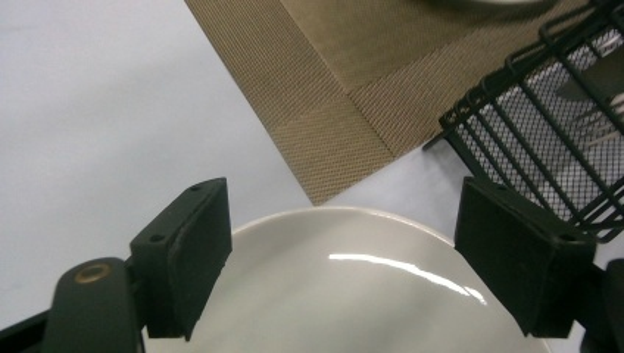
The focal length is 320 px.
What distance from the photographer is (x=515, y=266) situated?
0.074 metres

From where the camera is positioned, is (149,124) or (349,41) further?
(349,41)

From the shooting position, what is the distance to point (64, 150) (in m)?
0.162

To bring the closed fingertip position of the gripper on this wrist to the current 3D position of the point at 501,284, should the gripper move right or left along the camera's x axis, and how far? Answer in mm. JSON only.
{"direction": "right", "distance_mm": 38}

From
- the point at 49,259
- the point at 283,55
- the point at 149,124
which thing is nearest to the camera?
the point at 49,259

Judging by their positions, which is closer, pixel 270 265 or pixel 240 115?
pixel 270 265

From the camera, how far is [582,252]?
6.3cm

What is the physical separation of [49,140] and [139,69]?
0.059 metres

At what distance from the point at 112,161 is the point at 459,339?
0.194 m

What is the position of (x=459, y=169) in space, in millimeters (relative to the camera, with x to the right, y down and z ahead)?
(89, -4, 191)

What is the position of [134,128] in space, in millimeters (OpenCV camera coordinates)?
(-96, -26, 171)

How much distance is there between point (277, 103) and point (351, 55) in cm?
6.1

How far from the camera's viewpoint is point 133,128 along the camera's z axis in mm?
171

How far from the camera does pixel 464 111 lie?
0.506 ft

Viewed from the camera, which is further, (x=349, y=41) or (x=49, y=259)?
(x=349, y=41)

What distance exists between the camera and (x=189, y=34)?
194 mm

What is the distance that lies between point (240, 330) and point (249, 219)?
0.052 m

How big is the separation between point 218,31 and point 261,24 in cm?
2.7

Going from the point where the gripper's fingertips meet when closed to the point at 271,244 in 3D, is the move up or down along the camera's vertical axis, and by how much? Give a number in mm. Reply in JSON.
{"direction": "down", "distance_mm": 24}

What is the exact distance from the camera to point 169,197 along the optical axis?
0.162 metres

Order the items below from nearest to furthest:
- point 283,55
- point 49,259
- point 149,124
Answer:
point 49,259
point 149,124
point 283,55

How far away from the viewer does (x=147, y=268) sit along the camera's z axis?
0.064 metres

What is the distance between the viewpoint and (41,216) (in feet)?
0.496

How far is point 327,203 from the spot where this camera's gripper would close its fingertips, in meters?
0.060

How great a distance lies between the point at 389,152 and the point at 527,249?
0.121 m

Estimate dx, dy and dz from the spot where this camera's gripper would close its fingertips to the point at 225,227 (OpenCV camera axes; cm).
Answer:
(-3.5, 0.8, -1.9)

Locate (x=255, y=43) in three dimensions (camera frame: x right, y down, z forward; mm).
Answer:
(-36, -83, 199)
